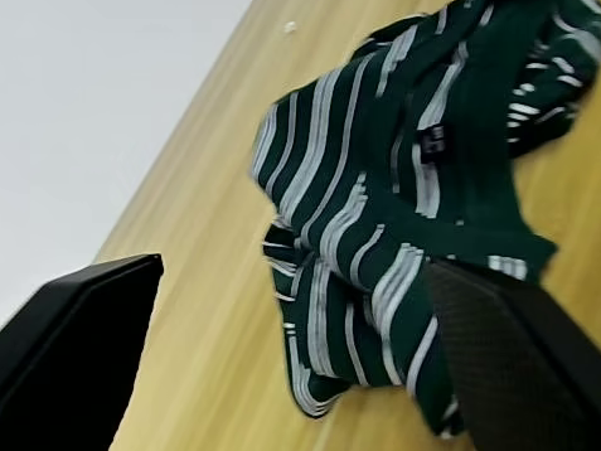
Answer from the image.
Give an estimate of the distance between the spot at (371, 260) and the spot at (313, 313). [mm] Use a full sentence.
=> The spot at (371, 260) and the spot at (313, 313) sit about 40 millimetres from each other.
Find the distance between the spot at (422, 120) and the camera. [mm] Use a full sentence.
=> In this image, the depth of the spot at (422, 120) is roughly 182 millimetres.
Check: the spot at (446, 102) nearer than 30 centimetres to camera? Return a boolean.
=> True
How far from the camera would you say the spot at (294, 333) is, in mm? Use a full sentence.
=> In this image, the depth of the spot at (294, 333) is roughly 191 millimetres.
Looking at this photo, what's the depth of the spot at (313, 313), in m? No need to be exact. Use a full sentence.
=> The camera is separated from the spot at (313, 313) by 0.18 metres.
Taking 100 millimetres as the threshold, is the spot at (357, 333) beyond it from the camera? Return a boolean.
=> True
